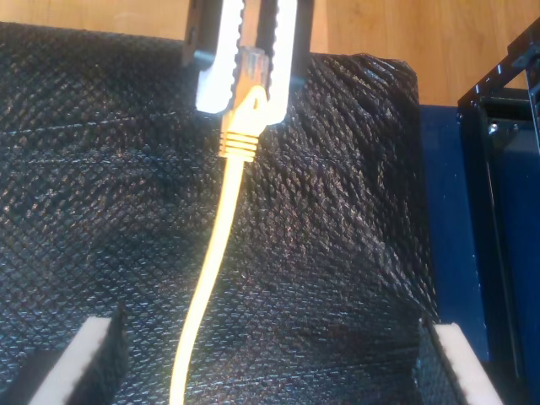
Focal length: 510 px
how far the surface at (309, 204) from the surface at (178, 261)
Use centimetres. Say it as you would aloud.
fourteen centimetres

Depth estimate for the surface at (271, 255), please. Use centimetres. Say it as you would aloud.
fifty-one centimetres

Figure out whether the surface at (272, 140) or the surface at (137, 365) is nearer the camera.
the surface at (137, 365)

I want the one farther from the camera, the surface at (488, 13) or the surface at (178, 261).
the surface at (488, 13)

